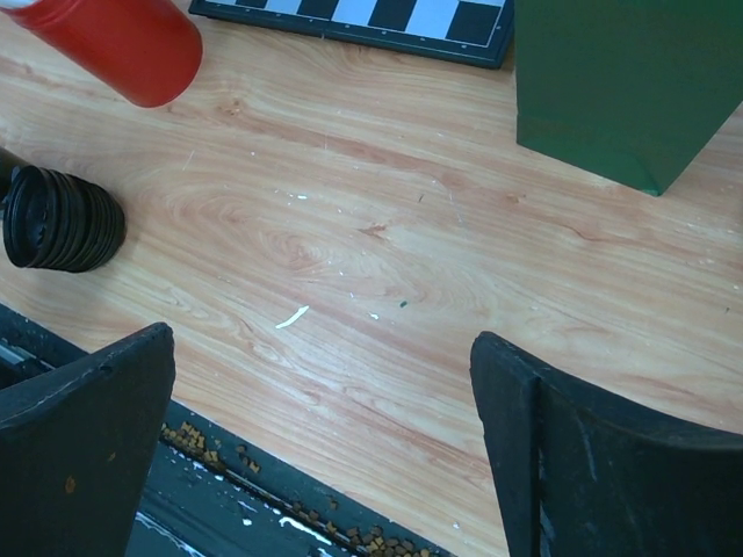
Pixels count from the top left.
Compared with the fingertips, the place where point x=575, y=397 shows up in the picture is lower.
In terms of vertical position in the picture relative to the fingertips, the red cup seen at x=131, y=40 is further up.
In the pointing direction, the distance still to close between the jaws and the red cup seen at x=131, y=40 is 35.6 centimeters.
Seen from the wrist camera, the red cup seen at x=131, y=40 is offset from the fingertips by 18.0 centimeters to the left.
